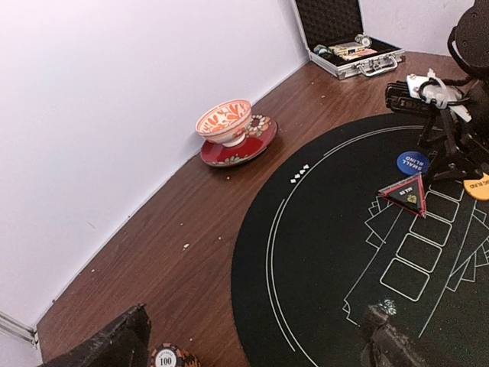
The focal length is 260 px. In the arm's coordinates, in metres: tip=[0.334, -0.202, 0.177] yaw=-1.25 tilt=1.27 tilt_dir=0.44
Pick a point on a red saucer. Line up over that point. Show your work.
Red saucer: pixel (262, 130)
Where the gripper would land: below the picture
Gap right in the picture ≈ -0.038 m
Gap up in the picture ≈ 0.411 m
Picture right, in the arm's axes = (cos(yaw), sin(yaw)) = (cos(-1.25), sin(-1.25)) = (0.315, -0.949)
Picture up, in the arm's axes = (-sin(yaw), cos(yaw)) = (0.949, 0.315)
Move = gap right × picture right + gap up × picture up = -0.038 × (0.315, -0.949) + 0.411 × (0.949, 0.315) = (0.378, 0.166) m
Target = tip + move = (0.334, -0.202) + (0.378, 0.166) = (0.712, -0.036) m
Length of the move = √(0.378² + 0.166²) = 0.413 m
Lined up to begin with (within 0.02 m)? 0.413 ≥ 0.02, so no
